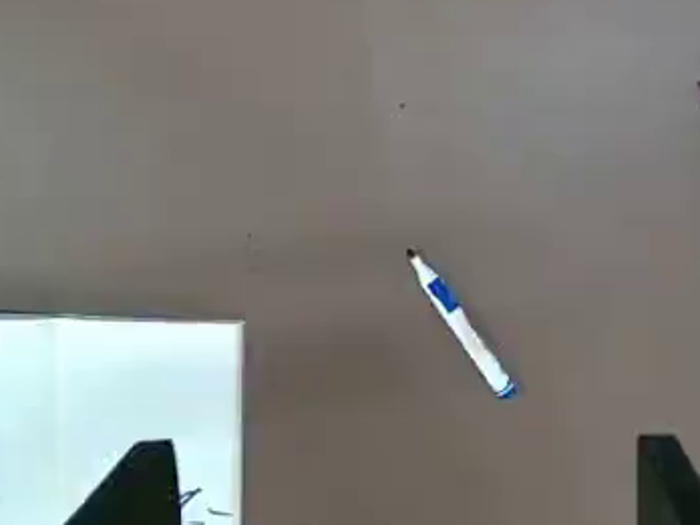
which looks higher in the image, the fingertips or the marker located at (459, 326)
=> In the image, the marker located at (459, 326) appears higher than the fingertips.
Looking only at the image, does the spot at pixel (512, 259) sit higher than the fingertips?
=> Yes.
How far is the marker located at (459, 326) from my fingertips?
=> Around 447 millimeters, I'd say.
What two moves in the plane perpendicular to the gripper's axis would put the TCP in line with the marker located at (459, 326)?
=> Shift 9 millimeters to the right and 117 millimeters down.
